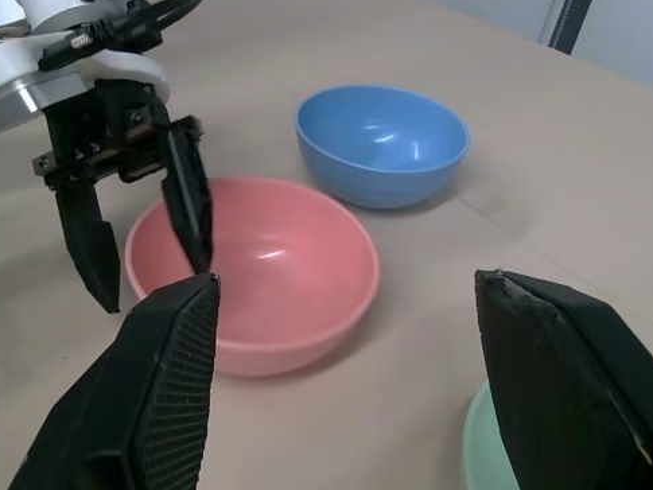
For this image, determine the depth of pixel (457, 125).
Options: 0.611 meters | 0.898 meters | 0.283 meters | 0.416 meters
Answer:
0.416 meters
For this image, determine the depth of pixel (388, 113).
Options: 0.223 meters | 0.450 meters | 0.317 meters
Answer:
0.450 meters
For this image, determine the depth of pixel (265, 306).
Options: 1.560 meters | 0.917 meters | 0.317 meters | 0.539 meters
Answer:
0.317 meters
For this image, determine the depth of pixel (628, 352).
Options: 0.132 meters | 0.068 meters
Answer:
0.068 meters
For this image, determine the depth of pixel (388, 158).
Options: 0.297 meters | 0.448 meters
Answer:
0.448 meters
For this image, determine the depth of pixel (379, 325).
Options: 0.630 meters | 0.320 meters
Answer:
0.320 meters
